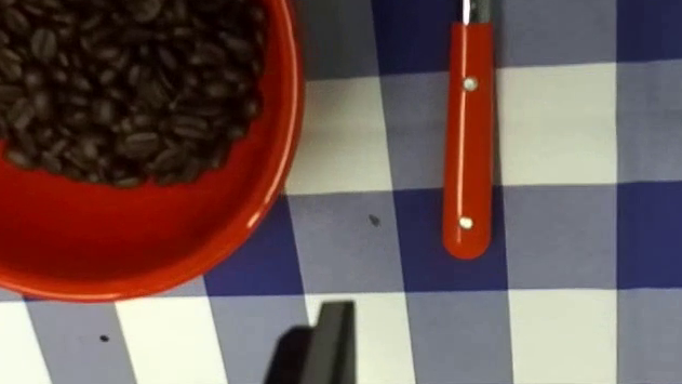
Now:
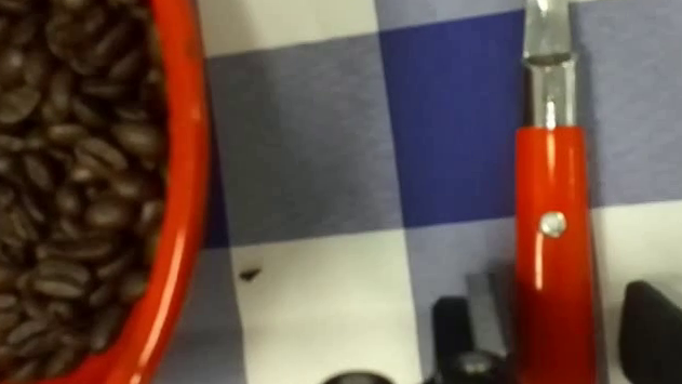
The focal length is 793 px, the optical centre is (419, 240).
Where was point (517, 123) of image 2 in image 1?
[453, 18]
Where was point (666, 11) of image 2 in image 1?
out of view
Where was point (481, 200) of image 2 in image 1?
[430, 61]
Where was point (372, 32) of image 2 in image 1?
out of view
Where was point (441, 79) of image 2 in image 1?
out of view
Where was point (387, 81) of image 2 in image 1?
out of view
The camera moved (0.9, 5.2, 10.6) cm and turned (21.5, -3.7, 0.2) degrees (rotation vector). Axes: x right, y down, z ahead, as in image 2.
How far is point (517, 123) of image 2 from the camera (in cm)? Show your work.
In image 1: (453, 18)
Lens distortion: small
Without the rotation = (453, 18) rotated by (-21.5, 3.7, -0.2) degrees = (503, 321)
Disparity in y = 321 - 123 = 198 px
Pixels from centre = 321 - 240 = 81 px
Depth = (focal length · move down - pixels from centre · move ahead) / disparity = (793 · 5.2 - 81 · 10.6) / 198 = (4123.6 - 858.6) / 198 = 3265 / 198 = 16.5 cm
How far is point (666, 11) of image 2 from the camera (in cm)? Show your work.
In image 1: out of view, so can't triangulate
Depth by eye ≈ 16.3 cm
